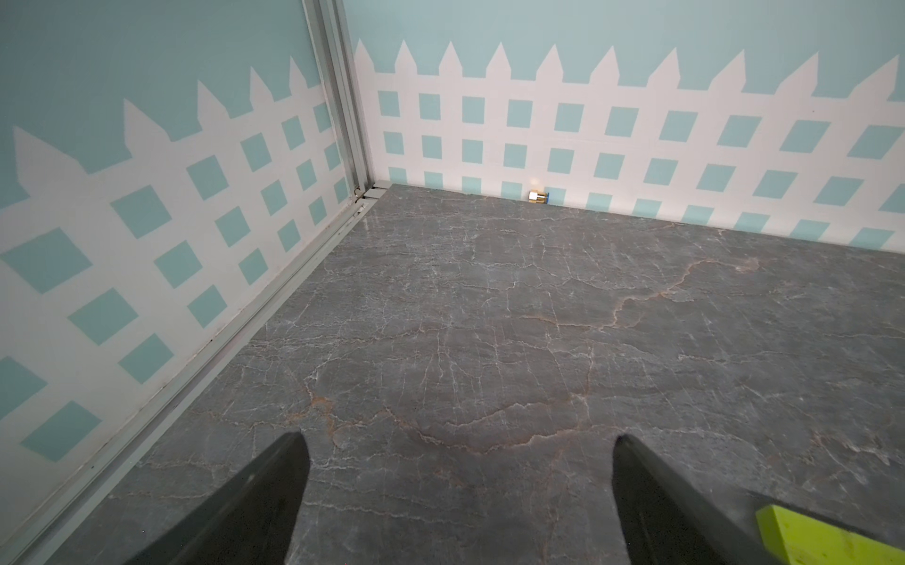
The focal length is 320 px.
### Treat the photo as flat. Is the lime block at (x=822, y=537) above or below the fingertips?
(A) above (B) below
(B)

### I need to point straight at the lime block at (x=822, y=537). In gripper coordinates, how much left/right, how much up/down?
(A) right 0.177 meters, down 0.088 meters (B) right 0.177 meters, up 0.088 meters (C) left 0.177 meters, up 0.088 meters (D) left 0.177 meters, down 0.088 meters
(A)

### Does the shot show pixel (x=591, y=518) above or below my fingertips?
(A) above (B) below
(B)

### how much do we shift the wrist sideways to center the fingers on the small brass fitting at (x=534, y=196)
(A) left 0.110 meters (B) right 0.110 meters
(B)

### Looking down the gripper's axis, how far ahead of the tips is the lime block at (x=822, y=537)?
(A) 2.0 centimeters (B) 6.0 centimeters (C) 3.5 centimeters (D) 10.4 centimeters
(A)

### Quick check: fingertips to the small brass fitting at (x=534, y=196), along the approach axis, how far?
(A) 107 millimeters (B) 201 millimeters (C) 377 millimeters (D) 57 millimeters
(C)

